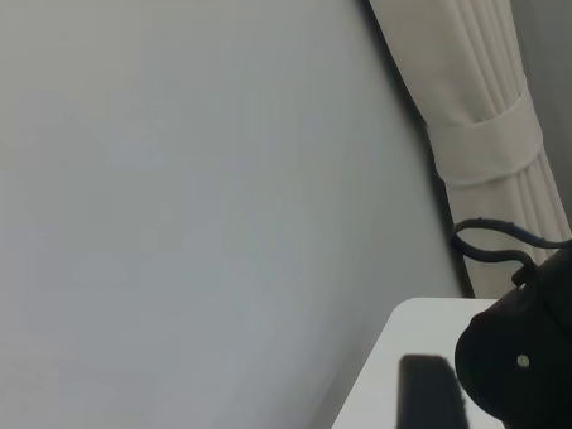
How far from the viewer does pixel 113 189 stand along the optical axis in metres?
0.659

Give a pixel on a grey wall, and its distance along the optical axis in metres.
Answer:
(125,205), 0.672 metres

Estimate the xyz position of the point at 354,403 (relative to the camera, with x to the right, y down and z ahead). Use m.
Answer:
(0.076, 0.210, 0.852)

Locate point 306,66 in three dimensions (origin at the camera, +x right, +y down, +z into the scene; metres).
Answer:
(0.025, -0.181, 0.952)

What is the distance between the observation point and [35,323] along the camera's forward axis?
58.6 cm

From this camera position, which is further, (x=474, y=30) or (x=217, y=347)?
(x=474, y=30)

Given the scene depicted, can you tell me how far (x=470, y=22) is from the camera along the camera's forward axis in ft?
3.621

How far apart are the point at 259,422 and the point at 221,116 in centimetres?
33.3

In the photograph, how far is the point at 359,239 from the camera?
3.505 ft

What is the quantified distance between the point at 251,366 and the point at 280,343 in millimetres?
63

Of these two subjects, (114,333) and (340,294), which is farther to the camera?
(340,294)

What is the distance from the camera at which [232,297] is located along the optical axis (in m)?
0.803

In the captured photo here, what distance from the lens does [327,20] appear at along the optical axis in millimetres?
1001

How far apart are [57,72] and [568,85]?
3.306ft

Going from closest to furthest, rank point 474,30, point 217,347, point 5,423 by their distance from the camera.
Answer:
point 5,423 → point 217,347 → point 474,30

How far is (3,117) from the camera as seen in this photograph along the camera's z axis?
1.858ft

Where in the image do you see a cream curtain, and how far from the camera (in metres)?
(467, 92), 1.169 metres

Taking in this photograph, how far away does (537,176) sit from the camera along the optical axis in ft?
4.355

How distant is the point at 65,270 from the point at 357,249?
527mm
